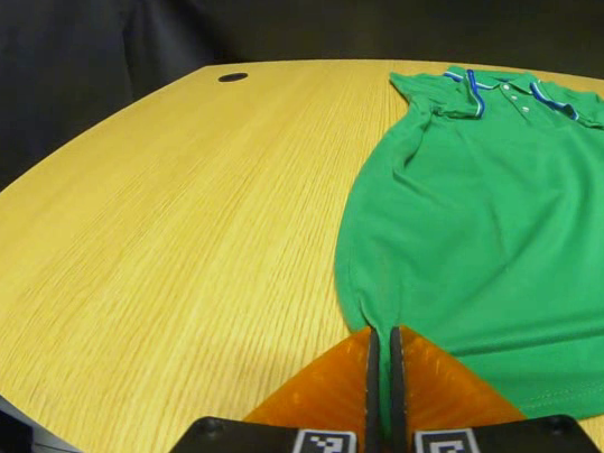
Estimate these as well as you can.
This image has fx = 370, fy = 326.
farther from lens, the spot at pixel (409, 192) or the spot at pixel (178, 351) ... The spot at pixel (409, 192).
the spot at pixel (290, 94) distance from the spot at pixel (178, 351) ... 405 mm.
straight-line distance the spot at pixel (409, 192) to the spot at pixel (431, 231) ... 46 mm.
